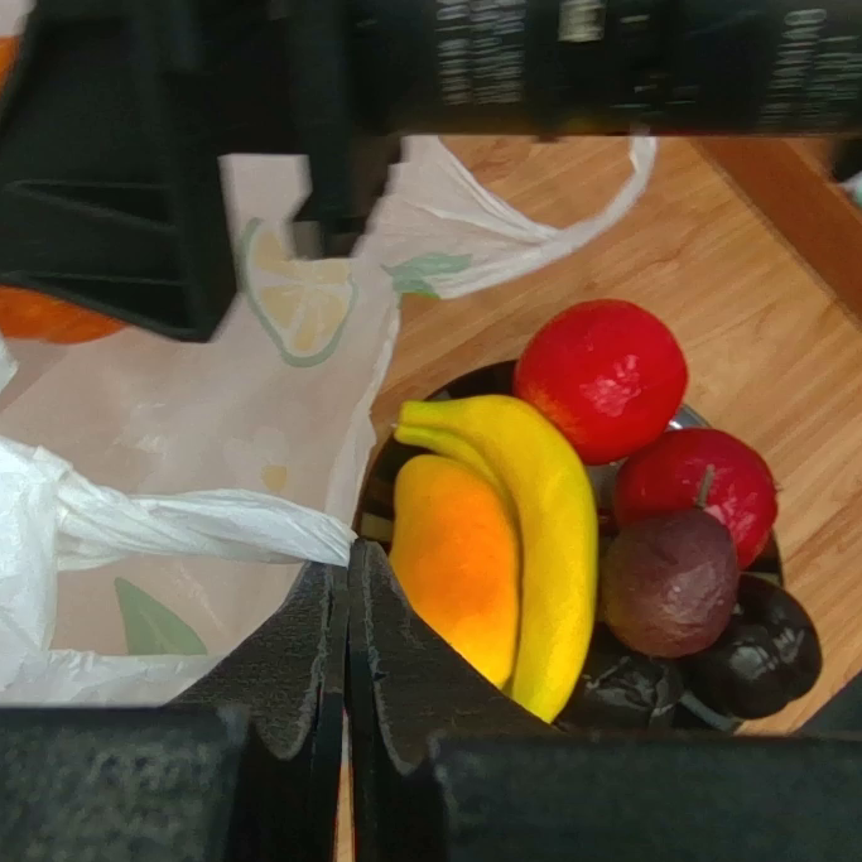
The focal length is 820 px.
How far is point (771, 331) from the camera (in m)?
0.501
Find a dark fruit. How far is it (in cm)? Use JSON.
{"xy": [670, 572], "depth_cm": 33.0}
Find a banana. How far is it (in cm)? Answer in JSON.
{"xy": [507, 433], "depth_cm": 38.2}
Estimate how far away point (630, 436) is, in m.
0.386
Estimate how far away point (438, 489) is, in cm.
38.7
